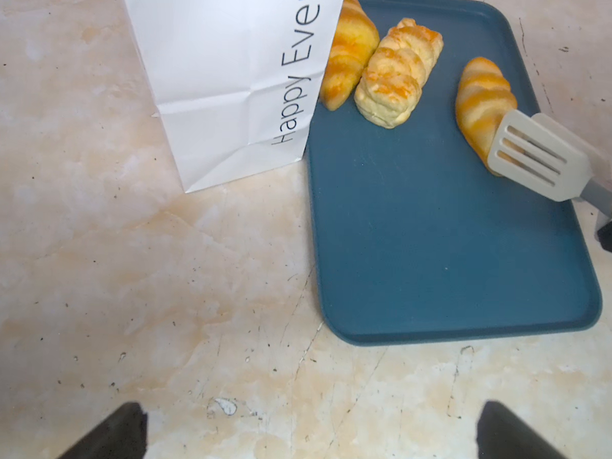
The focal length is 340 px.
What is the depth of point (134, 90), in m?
0.33
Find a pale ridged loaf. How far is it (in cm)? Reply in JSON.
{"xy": [396, 75], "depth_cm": 32.2}
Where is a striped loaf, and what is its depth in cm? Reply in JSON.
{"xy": [482, 101], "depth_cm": 34.1}
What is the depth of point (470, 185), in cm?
34.6
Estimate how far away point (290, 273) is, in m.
0.29
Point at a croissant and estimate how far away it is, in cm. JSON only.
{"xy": [345, 50], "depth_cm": 33.0}
